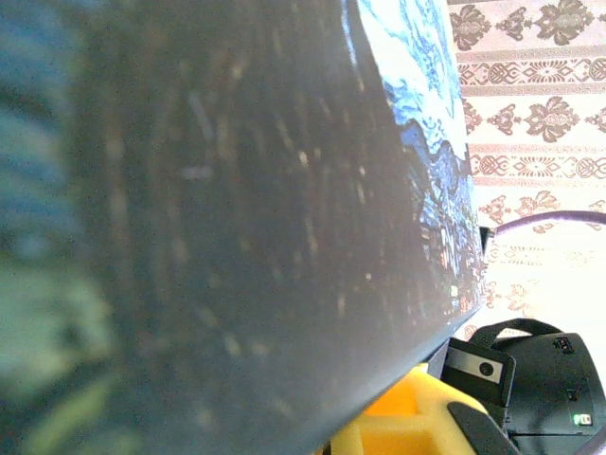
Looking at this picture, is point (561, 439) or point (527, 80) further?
point (527, 80)

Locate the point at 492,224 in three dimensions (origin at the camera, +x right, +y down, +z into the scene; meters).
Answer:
(0.301, -0.006, 0.592)

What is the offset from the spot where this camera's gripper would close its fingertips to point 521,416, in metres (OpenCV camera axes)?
(0.123, 0.075, 0.117)

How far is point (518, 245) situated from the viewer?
23.01 inches

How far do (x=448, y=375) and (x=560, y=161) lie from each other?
523 millimetres

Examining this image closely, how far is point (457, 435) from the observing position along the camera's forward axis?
2.16 inches

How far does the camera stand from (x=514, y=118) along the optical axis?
22.34 inches

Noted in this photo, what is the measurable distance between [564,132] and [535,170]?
0.219 feet

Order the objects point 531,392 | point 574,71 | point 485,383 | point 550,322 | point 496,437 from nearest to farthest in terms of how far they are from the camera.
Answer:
point 496,437
point 485,383
point 531,392
point 574,71
point 550,322

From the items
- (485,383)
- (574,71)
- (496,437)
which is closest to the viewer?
(496,437)

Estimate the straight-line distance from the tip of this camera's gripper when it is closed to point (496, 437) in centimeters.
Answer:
4.7

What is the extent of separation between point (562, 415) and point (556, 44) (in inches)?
21.89

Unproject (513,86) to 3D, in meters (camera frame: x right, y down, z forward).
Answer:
(0.320, -0.218, 0.564)

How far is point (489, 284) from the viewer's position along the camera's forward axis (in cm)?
60.3

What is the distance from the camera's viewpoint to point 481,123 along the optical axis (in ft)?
1.911

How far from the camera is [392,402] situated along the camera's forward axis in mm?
70

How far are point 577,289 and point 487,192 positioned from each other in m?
0.202

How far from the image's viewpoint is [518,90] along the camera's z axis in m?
0.562

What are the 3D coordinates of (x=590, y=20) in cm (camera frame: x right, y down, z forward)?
(40.9, -29.9, 52.7)

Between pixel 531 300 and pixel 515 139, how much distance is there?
0.258m

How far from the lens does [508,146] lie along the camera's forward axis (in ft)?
1.884

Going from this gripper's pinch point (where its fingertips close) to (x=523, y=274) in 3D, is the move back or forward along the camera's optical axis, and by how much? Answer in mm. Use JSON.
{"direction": "forward", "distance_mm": 494}

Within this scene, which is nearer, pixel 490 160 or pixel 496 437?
pixel 496 437

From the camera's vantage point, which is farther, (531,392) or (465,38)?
(465,38)

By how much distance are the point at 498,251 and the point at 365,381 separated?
61.2cm

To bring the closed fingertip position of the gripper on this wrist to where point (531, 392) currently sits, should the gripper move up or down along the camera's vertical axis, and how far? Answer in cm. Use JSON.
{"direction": "down", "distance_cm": 6.0}

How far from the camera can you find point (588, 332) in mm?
570
